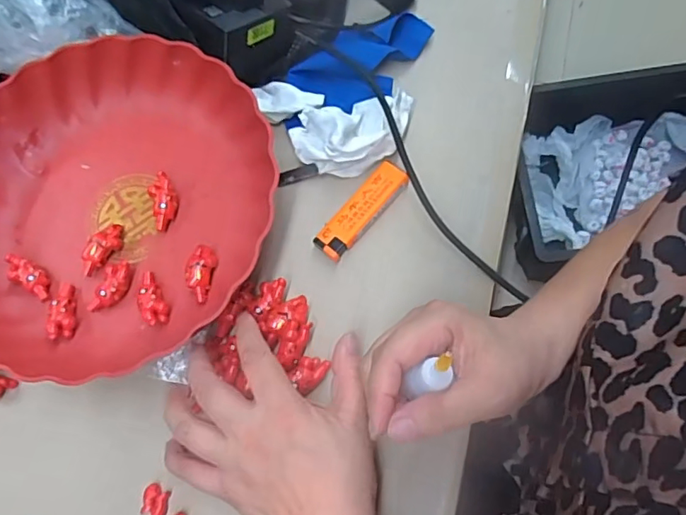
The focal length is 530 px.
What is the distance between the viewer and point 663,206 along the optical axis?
26.2 cm

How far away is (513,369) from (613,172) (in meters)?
1.018

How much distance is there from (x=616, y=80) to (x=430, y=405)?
102.1 centimetres

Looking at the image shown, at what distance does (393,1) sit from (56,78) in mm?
276

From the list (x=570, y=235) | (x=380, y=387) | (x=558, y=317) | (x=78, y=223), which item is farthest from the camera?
(x=570, y=235)

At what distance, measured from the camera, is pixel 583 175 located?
112.0 centimetres

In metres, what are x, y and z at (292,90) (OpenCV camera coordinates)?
(-0.039, -0.128, 0.406)

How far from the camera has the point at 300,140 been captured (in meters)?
0.387

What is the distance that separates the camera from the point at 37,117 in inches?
16.41

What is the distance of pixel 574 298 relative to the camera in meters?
0.326

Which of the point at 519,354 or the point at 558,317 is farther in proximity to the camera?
the point at 558,317

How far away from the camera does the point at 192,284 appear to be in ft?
1.195

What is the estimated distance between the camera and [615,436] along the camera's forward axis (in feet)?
0.773

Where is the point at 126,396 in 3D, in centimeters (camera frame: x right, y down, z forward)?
(-14.7, 9.4, 35.9)

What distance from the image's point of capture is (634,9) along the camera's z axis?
172.2 centimetres

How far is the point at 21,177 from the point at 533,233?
0.833m

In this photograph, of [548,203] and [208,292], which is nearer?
[208,292]

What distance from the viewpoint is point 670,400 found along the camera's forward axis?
21.8cm

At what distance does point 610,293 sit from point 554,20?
1638mm

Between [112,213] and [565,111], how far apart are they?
38.50 inches

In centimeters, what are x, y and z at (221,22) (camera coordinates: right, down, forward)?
(-8.6, -16.6, 37.5)

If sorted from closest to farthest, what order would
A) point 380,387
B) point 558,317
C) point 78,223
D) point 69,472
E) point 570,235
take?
point 380,387, point 558,317, point 69,472, point 78,223, point 570,235

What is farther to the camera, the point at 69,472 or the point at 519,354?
the point at 69,472
